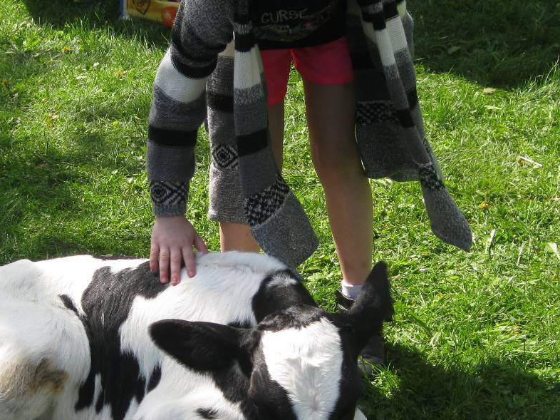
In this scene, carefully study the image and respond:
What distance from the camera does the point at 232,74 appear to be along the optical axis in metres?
3.35

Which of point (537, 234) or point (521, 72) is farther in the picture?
point (521, 72)

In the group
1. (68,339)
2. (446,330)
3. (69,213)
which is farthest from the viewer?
(69,213)

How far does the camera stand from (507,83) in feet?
19.1

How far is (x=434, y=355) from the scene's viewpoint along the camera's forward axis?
3655mm

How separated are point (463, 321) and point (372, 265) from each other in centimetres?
42

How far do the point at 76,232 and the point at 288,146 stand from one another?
1288mm

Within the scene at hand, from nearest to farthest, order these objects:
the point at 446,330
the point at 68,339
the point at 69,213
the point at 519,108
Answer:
the point at 68,339 → the point at 446,330 → the point at 69,213 → the point at 519,108

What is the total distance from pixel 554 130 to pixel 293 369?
125 inches

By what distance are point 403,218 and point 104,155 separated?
156 cm

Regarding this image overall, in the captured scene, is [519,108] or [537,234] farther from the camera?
[519,108]

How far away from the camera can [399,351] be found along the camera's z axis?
3.68 meters

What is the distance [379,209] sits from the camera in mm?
4628

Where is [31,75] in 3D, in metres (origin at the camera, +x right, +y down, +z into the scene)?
(-1.45, -0.78, 5.80)

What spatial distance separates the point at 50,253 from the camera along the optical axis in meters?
4.23

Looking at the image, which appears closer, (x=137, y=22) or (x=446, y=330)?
(x=446, y=330)

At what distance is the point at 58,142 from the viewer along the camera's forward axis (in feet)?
16.8

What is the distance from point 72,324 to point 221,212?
0.73m

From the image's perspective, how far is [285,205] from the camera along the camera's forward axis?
3.35 meters

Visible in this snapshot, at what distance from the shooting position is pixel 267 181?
3.30 metres

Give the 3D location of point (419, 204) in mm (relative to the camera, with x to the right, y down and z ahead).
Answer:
(641, -25, 4641)

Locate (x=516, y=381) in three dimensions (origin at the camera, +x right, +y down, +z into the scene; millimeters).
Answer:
(827, 600, 3515)

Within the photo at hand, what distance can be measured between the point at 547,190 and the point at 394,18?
6.44ft
